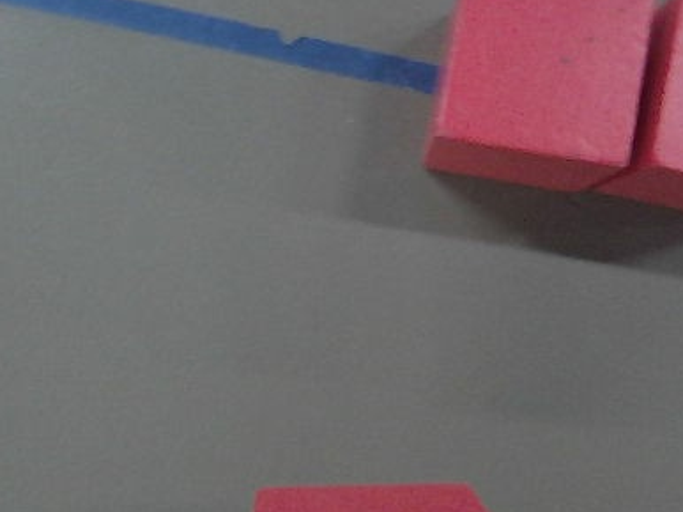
[request] what depth is the point at (445, 447) at
A) 38.8 centimetres
B) 16.8 centimetres
C) 11.0 centimetres
D) 25.5 centimetres
[reply] D
[request] How far does the point at (590, 110) lie from the point of view of this shot?
A) 21.1 centimetres
B) 35.0 centimetres
[reply] A
[request] Work out how far the point at (570, 355) is from the camera's viewpoint.
A) 36.7 centimetres
B) 25.6 centimetres
C) 52.6 centimetres
[reply] B
[request] Let me know the depth of the point at (425, 498).
A) 39.1 centimetres
B) 58.0 centimetres
C) 26.4 centimetres
D) 17.8 centimetres
[reply] D
[request] Would you say the point at (528, 443) lies more than 62 centimetres from where the camera is?
A) Yes
B) No
[reply] B
[request] What's the length of the vector from the point at (425, 498) to the point at (528, 443)?
A) 17.8 centimetres
B) 12.4 centimetres
C) 6.1 centimetres
D) 8.7 centimetres
[reply] D
